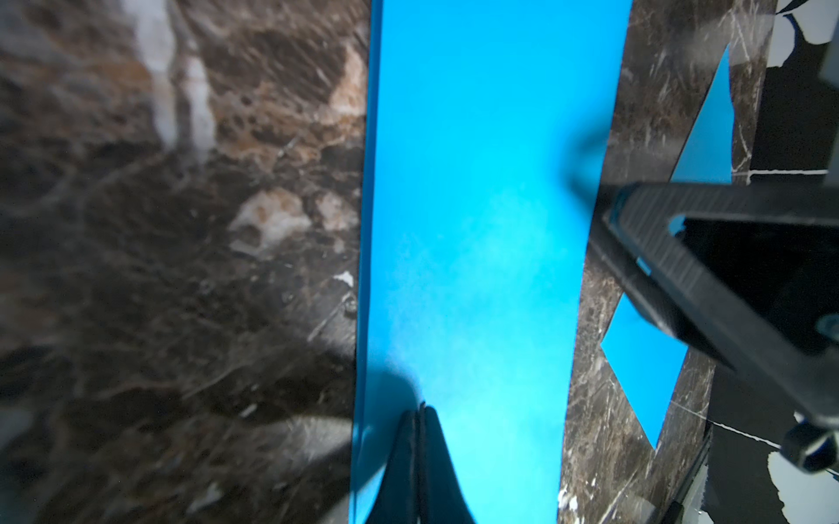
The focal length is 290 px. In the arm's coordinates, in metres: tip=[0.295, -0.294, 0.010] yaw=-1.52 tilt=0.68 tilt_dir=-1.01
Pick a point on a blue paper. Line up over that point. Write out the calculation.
Blue paper: at (645, 355)
Spot straight below the gripper: (411, 419)
Gap right in the picture: about 0.232 m
Gap up in the picture: about -0.049 m (measured in the arm's xy plane; from this camera angle, the point appears above the landing spot)
Picture right, in the arm's axes = (cos(yaw), sin(yaw)) = (cos(-1.52), sin(-1.52)) = (0.051, -0.999)
Picture up, in the arm's axes = (-sin(yaw), cos(yaw)) = (0.999, 0.051)
Move = gap right * picture right + gap up * picture up = 0.232 * (0.051, -0.999) + (-0.049) * (0.999, 0.051) = (-0.037, -0.234) m
Target = tip + move = (0.295, -0.294) + (-0.037, -0.234) = (0.258, -0.528) m
Distance to move = sqrt((-0.037)^2 + (-0.234)^2) = 0.237 m
Lined up before the move (within 0.02 m)? 0.237 >= 0.02, so no
